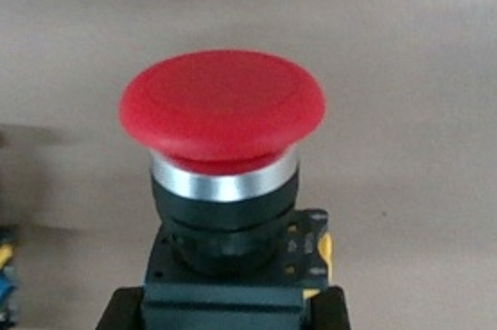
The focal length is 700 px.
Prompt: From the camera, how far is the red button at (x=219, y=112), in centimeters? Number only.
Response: 13.6

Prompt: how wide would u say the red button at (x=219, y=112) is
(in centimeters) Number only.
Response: 4.1

